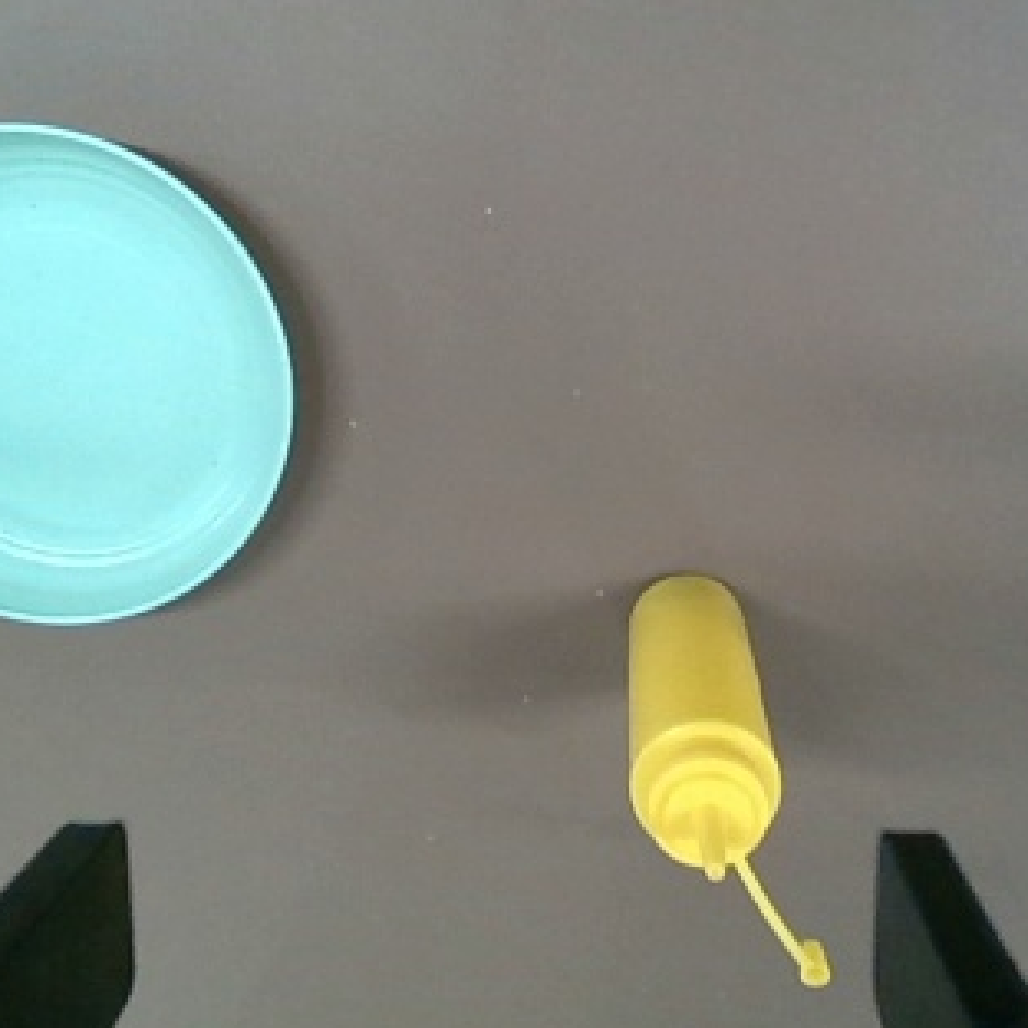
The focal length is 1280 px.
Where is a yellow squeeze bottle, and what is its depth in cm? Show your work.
Position in the image: (703, 782)
Edges: (634, 809), (778, 773)
Size in pixels = √((778 − 634)² + (809 − 773)²) = 148 px
Actual size ≈ 4.7 cm
Depth = focal length × actual size / size in pixels = 1280 × 4.7 / 148 = 40.6 cm
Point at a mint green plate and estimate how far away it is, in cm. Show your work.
Position in the image: (44, 397)
Edges: (37, 126), (37, 621)
Size in pixels = 621 − 126 = 495 px
Actual size ≈ 19.7 cm
Depth = focal length × actual size / size in pixels = 1280 × 19.7 / 495 = 50.9 cm
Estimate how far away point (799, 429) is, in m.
0.514
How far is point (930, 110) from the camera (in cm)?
48.3
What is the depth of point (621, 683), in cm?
54.2
